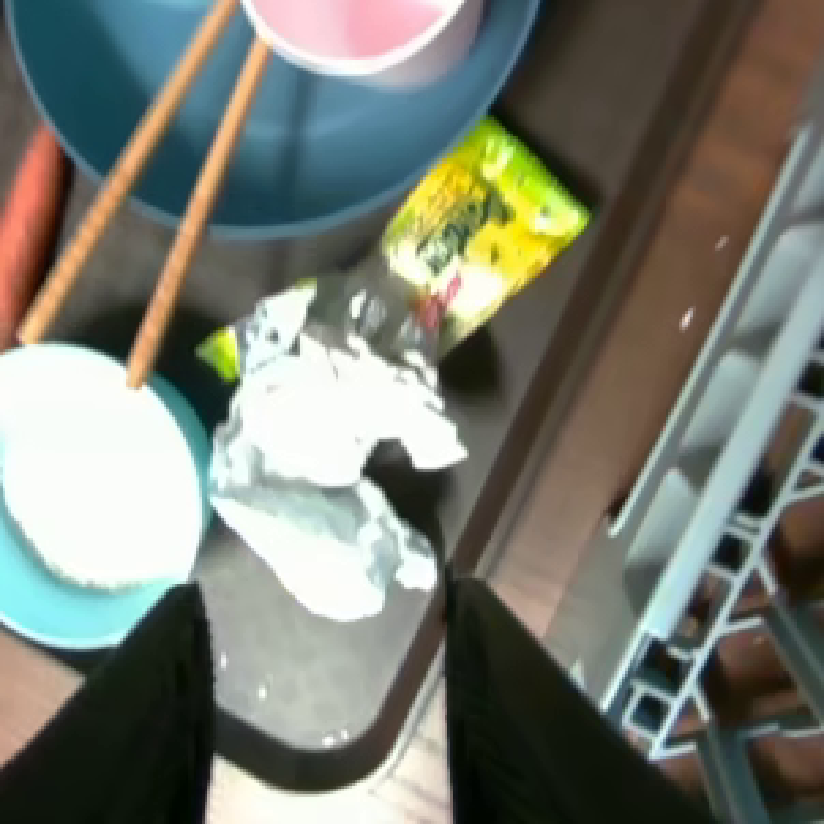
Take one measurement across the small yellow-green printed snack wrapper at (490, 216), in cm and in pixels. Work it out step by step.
Physical size ≈ 6.4 cm
Edges: (415, 288), (544, 166)
Size in the image = √((544 − 415)² + (288 − 166)²) = 178 px
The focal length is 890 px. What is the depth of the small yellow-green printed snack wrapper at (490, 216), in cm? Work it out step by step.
Depth = focal length × physical size ÷ size in the image = 890 × 6.4 ÷ 178 = 32.0 cm
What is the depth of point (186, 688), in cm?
8.5
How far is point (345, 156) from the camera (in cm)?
34.3
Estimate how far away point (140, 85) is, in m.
0.369
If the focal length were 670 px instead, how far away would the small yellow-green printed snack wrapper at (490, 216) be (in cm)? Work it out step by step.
Depth = focal length × physical size ÷ size in the image = 670 × 6.4 ÷ 178 = 24.1 cm
